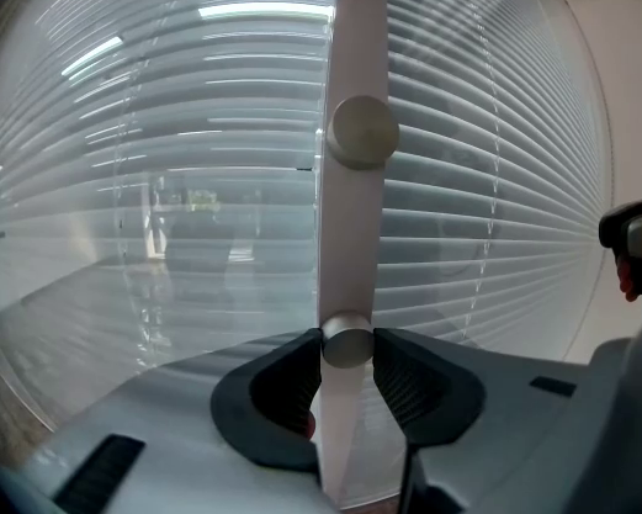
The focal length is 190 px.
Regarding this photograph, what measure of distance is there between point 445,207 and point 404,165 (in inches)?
2.23

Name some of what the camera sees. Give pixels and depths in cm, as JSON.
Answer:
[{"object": "small round metal knob", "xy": [349, 344], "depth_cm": 9.9}]

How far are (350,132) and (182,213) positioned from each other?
122mm

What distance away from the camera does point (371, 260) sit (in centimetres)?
10.0

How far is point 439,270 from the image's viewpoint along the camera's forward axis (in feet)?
0.523

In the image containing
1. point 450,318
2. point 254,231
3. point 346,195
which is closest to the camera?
point 346,195

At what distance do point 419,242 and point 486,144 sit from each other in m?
0.132

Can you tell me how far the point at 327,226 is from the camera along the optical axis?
0.096 m

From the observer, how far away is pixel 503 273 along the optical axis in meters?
0.173

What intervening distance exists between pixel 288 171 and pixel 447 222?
0.145m

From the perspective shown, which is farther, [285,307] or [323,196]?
[285,307]

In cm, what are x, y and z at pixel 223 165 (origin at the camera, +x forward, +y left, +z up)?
(11.1, 6.7, 5.9)

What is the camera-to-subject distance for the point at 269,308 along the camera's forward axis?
14.3cm

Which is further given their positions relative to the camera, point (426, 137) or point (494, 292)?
point (494, 292)

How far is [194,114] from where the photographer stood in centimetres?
9.6

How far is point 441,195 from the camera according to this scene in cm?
13.8

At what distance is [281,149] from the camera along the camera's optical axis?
0.369 ft

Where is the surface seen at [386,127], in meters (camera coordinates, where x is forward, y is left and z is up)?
(0.069, -0.029, 0.059)
